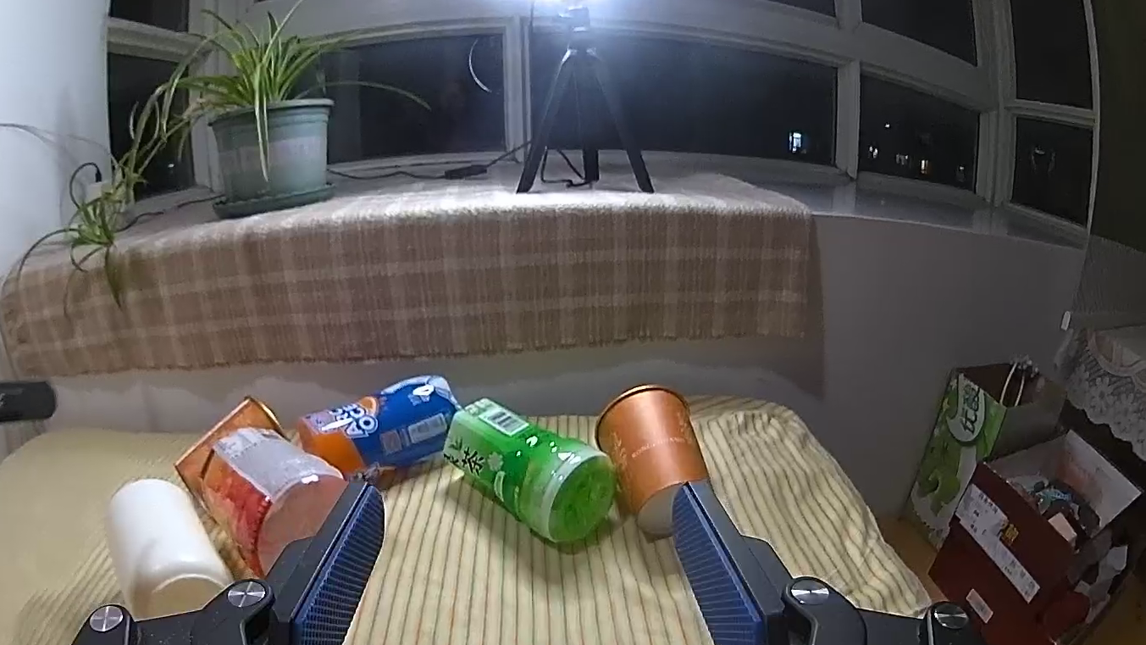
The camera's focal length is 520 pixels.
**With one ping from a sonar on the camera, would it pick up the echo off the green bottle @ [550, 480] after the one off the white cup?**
yes

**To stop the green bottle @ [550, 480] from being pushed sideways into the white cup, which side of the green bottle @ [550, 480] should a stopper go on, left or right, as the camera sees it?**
left

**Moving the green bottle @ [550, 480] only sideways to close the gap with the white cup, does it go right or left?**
left

